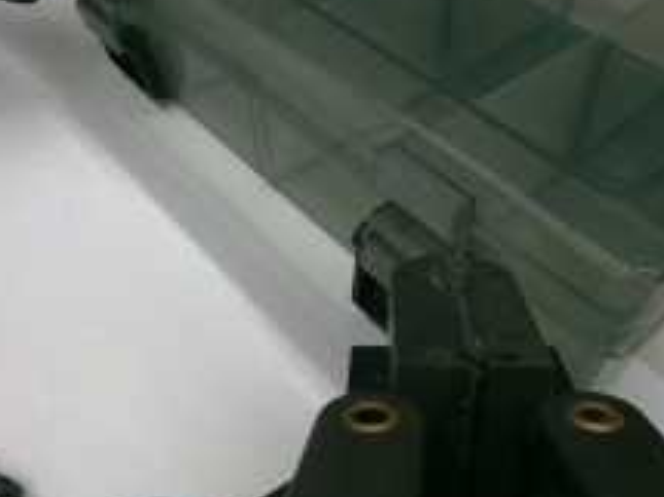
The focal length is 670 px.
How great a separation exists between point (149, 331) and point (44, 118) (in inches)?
3.39

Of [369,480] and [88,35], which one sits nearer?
[369,480]

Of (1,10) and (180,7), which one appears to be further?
(1,10)

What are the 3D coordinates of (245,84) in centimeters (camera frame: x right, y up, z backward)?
(-1.9, 3.7, -15.5)

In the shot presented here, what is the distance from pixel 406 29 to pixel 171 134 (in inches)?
2.82

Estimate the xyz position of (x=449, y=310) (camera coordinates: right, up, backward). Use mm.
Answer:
(15, -8, -83)

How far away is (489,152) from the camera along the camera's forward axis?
0.365 feet

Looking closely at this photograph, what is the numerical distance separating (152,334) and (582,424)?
0.106 metres

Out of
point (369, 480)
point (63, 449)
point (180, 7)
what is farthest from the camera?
point (180, 7)

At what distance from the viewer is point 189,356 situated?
0.146m

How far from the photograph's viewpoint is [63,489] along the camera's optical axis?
12.8cm

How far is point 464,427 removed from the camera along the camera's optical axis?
0.247ft

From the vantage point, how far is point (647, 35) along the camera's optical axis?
0.537 feet

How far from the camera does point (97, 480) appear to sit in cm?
12.9

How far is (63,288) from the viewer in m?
0.160

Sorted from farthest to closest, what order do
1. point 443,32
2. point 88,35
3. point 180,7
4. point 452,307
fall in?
1. point 88,35
2. point 443,32
3. point 180,7
4. point 452,307

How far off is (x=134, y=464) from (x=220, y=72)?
8.9cm

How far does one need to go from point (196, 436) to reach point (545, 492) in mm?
82

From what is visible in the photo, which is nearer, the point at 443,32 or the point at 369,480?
the point at 369,480

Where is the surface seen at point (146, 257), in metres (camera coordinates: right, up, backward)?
(-0.044, -0.002, -0.165)

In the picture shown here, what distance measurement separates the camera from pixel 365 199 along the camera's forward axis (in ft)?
0.458

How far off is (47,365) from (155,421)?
28 millimetres

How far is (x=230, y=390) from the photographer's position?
0.140 meters
